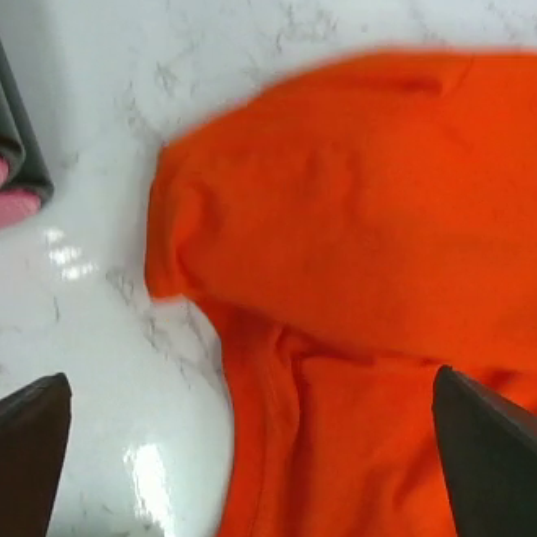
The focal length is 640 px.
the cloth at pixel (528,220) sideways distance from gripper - Right: 164 millimeters.
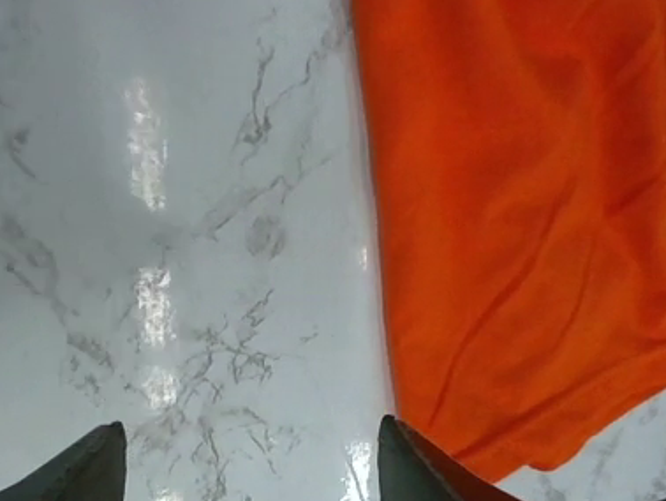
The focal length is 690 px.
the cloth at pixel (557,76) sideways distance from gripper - Right: 92 millimeters.
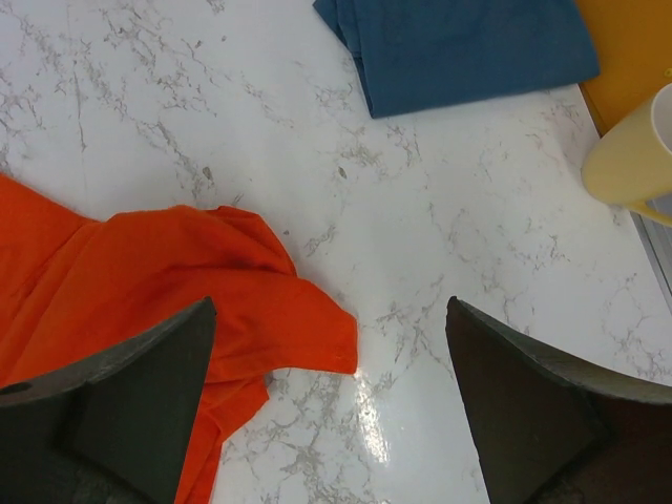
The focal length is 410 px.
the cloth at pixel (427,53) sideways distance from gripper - Right: 100 millimeters.
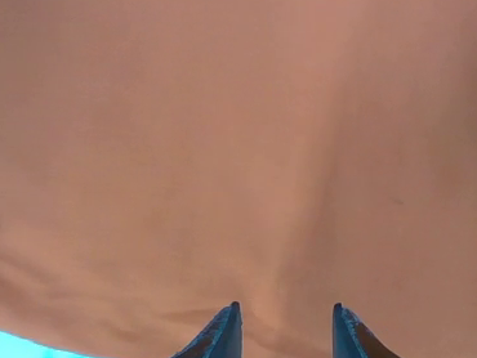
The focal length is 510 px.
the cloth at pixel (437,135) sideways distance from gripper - Right: 55 millimeters.
